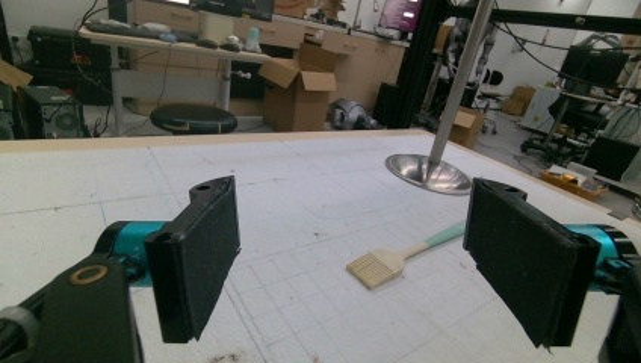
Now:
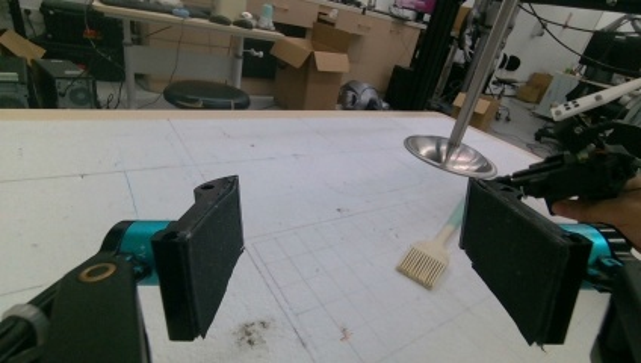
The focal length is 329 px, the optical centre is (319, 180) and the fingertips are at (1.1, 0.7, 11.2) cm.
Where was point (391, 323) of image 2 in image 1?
[364, 350]
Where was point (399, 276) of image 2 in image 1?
[375, 300]
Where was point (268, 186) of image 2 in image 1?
[245, 213]
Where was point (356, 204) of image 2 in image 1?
[334, 228]
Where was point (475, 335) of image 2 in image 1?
[449, 359]
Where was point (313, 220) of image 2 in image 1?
[290, 245]
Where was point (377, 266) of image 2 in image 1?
[352, 291]
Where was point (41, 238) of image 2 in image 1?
[7, 276]
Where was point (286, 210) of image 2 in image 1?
[263, 237]
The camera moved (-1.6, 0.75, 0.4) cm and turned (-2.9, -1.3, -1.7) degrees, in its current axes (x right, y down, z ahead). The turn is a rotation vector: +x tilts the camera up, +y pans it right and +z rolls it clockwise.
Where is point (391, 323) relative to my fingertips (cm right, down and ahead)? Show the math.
In image 1: (364, 350)
Lens distortion: small
Without the rotation = (364, 350) rotated by (2.9, 1.3, 1.7) degrees = (366, 331)
Shift in x = 366 - 391 = -25 px
Pixels from centre = 366 - 319 = 47 px
Depth = (focal length * move right - pixels from centre * move ahead) / shift = (329 * (-1.6) - 47 * 0.4) / (-25) = (-526.4 - 18.8) / (-25) = -545.2 / (-25) = 21.8 cm
Right of the camera = (x - centre x) * depth / focal length = (391 - 319) * 21.8 / 329 = 4.8 cm
Down from the camera = (y - centre y) * depth / focal length = (323 - 180) * 21.8 / 329 = 9.5 cm
Offset = (right, down, depth) - fingertips = (4.8, 9.5, 21.8) - (1.1, 0.7, 11.2) = (3.7, 8.8, 10.6) cm
Between the fingers? no
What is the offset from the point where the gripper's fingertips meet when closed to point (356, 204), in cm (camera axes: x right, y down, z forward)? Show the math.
In image 1: (334, 228)
Lens distortion: small
Without the rotation = (334, 228) rotated by (2.9, 1.3, 1.7) degrees = (340, 212)
Shift in x = 340 - 356 = -16 px
Pixels from centre = 340 - 319 = 21 px
Depth = (focal length * move right - pixels from centre * move ahead) / shift = (329 * (-1.6) - 21 * 0.4) / (-16) = (-526.4 - 8.4) / (-16) = -534.8 / (-16) = 33.4 cm
Right of the camera = (x - centre x) * depth / focal length = (356 - 319) * 33.4 / 329 = 3.8 cm
Down from the camera = (y - centre y) * depth / focal length = (204 - 180) * 33.4 / 329 = 2.4 cm
Offset = (right, down, depth) - fingertips = (3.8, 2.4, 33.4) - (1.1, 0.7, 11.2) = (2.7, 1.7, 22.2) cm
Between the fingers? no
